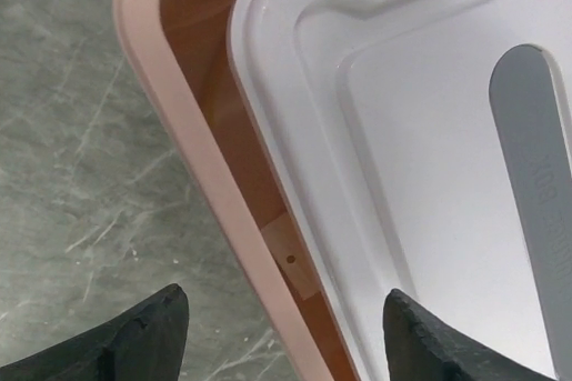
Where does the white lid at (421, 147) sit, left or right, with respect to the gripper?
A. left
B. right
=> B
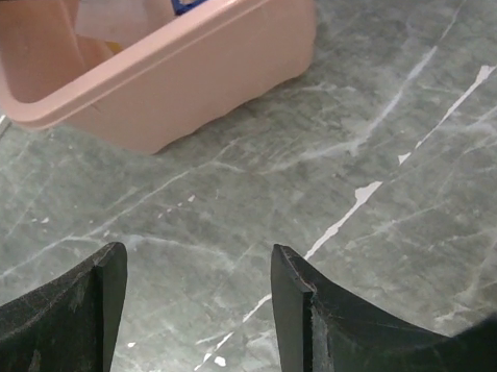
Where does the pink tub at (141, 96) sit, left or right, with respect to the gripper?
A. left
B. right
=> A
